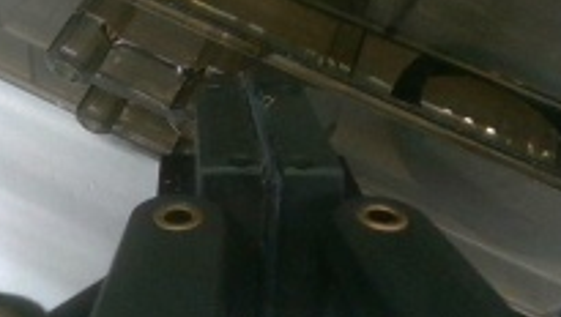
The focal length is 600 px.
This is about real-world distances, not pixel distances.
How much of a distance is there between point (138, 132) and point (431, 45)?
0.254ft

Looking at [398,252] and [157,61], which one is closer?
[398,252]

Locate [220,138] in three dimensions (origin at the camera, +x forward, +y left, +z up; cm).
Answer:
(8.5, 0.9, 0.3)

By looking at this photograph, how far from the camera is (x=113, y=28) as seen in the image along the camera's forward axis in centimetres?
9.9

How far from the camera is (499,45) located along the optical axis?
0.10 meters

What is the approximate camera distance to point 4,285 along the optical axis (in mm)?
131

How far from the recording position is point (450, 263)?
69 mm

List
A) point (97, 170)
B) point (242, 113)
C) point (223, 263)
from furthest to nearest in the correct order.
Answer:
point (97, 170) > point (242, 113) > point (223, 263)

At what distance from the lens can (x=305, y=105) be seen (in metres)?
0.09

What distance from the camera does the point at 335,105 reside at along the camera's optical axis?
9.7cm

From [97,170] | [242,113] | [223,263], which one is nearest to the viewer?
[223,263]

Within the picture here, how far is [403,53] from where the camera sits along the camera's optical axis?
0.09m

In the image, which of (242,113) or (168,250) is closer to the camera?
(168,250)

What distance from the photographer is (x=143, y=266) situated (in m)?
0.06

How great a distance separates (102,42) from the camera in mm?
101

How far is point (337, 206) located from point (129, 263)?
0.03 metres

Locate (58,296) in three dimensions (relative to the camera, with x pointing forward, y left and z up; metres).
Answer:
(0.133, 0.051, -0.032)

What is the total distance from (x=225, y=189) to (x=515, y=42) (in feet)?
0.17

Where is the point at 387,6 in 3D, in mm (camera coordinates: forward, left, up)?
(97, -17, 24)

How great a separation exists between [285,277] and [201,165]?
19 mm

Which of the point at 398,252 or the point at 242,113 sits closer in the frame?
the point at 398,252

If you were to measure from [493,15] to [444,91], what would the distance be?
0.01 m
